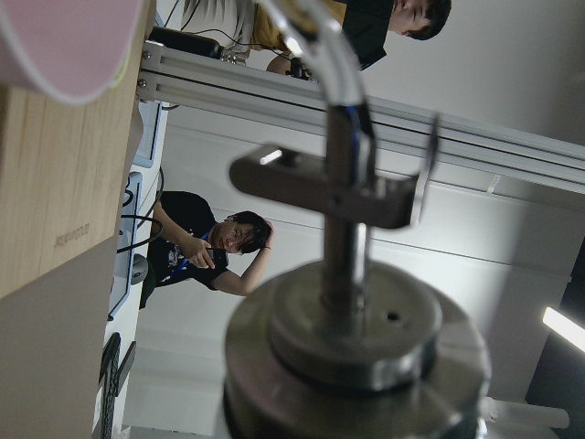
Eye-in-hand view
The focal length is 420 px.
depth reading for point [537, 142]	55.4 centimetres
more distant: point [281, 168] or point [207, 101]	point [207, 101]
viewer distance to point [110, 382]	97.8 centimetres
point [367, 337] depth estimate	15.2 centimetres
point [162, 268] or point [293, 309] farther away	point [162, 268]
